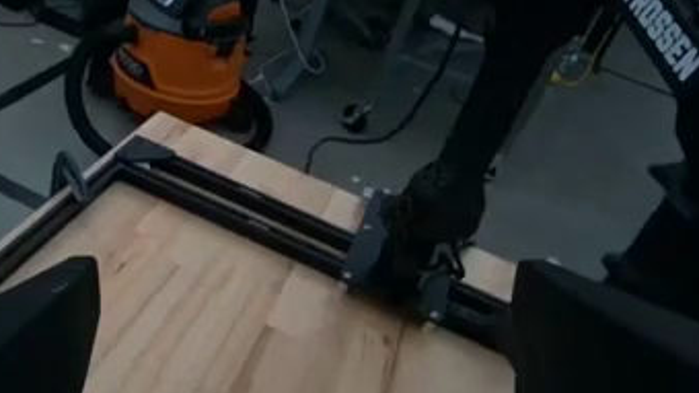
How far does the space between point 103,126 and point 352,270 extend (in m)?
1.741

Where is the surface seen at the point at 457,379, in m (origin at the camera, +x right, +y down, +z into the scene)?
(0.111, 0.194, 0.738)

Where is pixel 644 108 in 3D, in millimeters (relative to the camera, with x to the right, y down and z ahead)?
(1766, -543, 4313)

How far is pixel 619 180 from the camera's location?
3.353 m

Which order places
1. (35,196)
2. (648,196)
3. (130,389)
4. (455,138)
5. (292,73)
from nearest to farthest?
(130,389), (455,138), (35,196), (292,73), (648,196)

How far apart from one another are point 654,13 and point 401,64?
10.146 feet

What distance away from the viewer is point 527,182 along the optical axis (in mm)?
3039

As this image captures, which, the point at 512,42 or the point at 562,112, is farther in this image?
the point at 562,112

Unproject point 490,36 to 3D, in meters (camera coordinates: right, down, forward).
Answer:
(0.126, -0.147, 0.629)

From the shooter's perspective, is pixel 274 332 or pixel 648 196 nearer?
pixel 274 332

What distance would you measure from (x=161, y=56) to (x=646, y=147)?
2723 mm

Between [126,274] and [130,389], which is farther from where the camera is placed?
[126,274]

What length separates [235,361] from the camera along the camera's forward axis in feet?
2.130

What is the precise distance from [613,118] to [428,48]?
47.02 inches

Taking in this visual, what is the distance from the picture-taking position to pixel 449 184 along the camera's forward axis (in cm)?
69.9

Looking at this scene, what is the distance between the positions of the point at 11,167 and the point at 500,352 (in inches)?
67.58

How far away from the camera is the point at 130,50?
230.3 cm

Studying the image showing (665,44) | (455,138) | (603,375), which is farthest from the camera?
(455,138)

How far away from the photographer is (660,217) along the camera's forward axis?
0.459m

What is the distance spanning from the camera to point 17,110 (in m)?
2.213

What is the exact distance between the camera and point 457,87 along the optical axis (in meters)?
3.600

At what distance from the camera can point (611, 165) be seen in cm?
345.6
